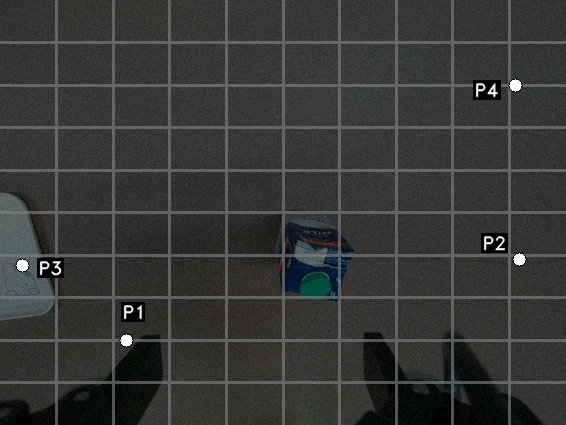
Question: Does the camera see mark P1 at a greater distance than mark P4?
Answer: yes

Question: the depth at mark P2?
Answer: 584 mm

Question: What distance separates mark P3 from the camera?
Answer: 579 mm

